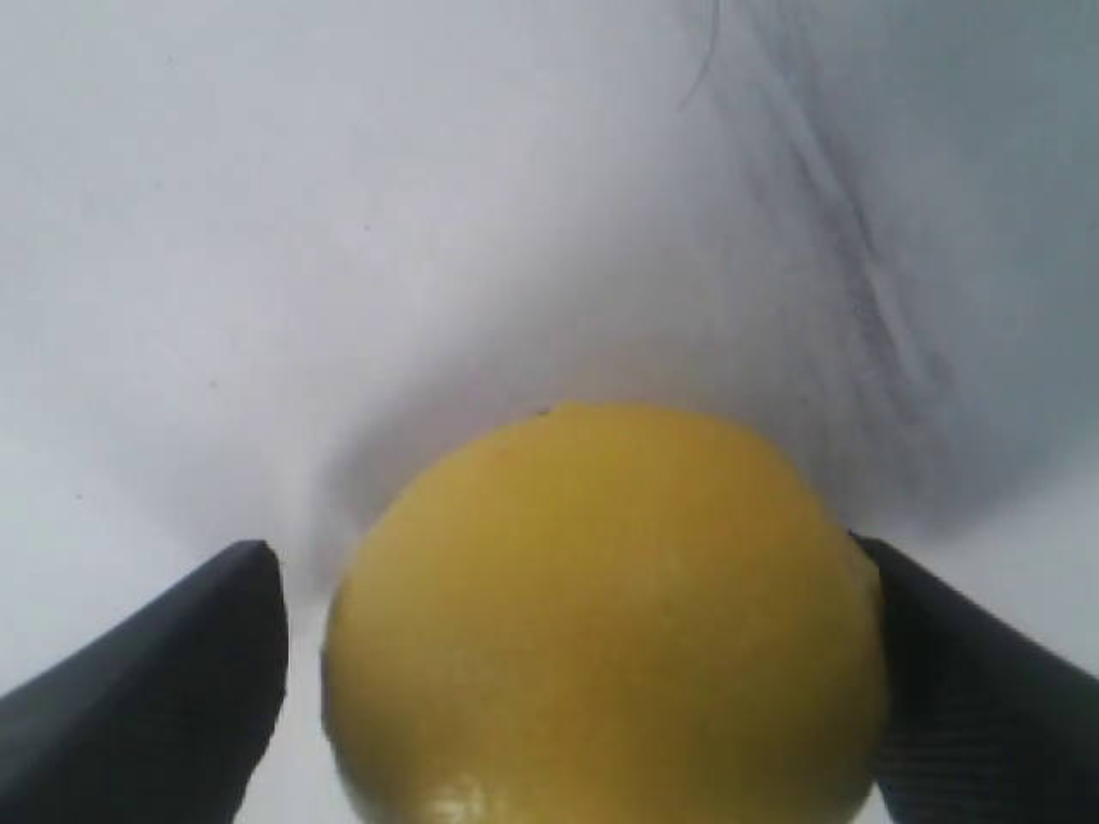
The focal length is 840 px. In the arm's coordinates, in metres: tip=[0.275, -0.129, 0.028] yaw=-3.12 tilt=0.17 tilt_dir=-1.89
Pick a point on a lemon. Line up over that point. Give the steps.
Lemon: pixel (605, 618)
Going straight down, the gripper lands at: (559, 599)
Error right in the picture: about 0.002 m
Error up in the picture: about 0.016 m, after correcting for the viewing angle (in raw pixels, the point is below the landing spot)
Picture right, in the arm's axes = (cos(yaw), sin(yaw)) = (cos(-3.12), sin(-3.12)) = (-1.000, -0.022)
Picture up, in the arm's axes = (-sin(yaw), cos(yaw)) = (0.022, -1.000)
Move = error right * picture right + error up * picture up = 0.002 * (-1.000, -0.022) + 0.016 * (0.022, -1.000) = (-0.002, -0.016) m
Target = tip + move = (0.275, -0.129) + (-0.002, -0.016) = (0.273, -0.145) m
Distance to move = sqrt((-0.002)^2 + (-0.016)^2) = 0.016 m
Already lined up (within 0.02 m)? 0.016 < 0.02, so yes
